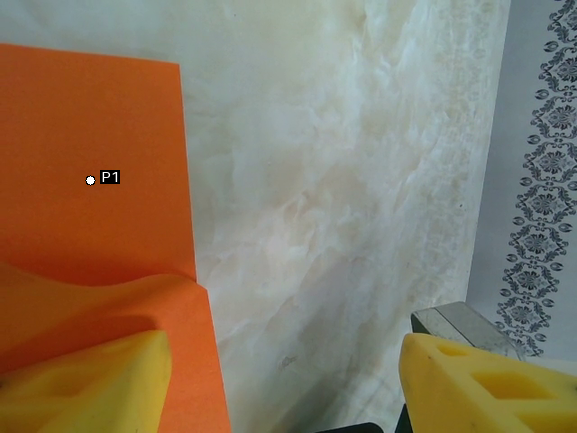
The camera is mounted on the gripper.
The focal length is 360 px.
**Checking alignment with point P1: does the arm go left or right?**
Left.

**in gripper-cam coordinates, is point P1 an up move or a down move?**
Up.

